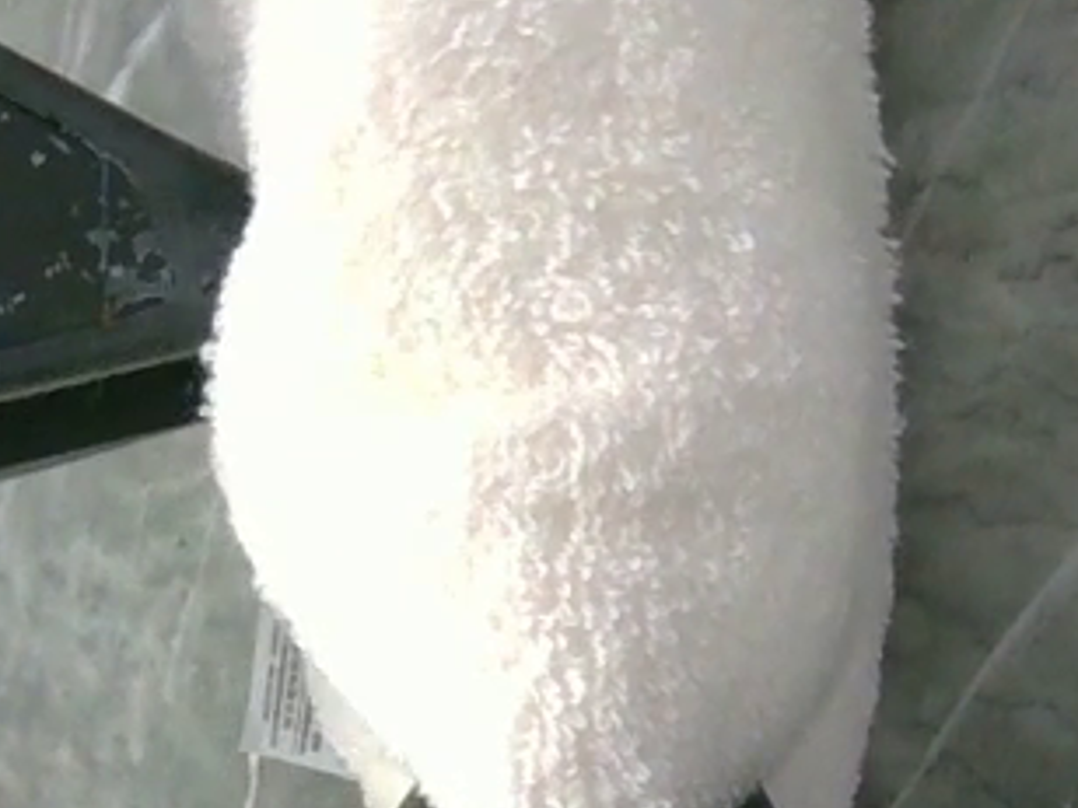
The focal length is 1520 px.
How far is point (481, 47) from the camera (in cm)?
12.2
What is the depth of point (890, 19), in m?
0.16
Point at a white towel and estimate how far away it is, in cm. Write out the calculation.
Position in the image: (554, 365)
Endpoints: (276, 612), (889, 550)
Size in the image = √((889 − 276)² + (612 − 550)²) = 616 px
Real size ≈ 5.1 cm
Distance from the camera = focal length × real size / size in the image = 1520 × 5.1 / 616 = 12.6 cm
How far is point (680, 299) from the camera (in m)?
0.12
